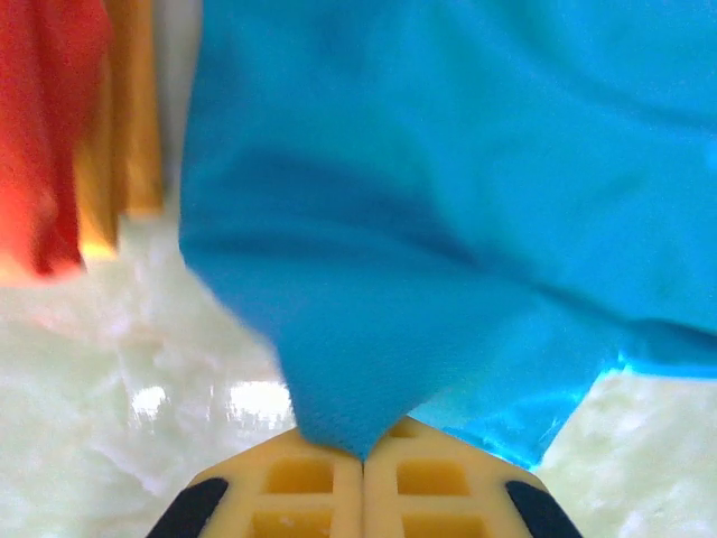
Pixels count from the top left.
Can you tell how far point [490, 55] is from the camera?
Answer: 16.3 cm
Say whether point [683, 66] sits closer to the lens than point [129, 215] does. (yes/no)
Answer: No
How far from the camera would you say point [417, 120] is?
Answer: 16.3 cm
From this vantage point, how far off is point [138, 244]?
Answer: 15.4 cm
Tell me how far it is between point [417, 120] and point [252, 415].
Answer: 13.0 cm
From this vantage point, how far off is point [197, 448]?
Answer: 17.2 cm
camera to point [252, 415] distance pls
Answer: 17.4 cm
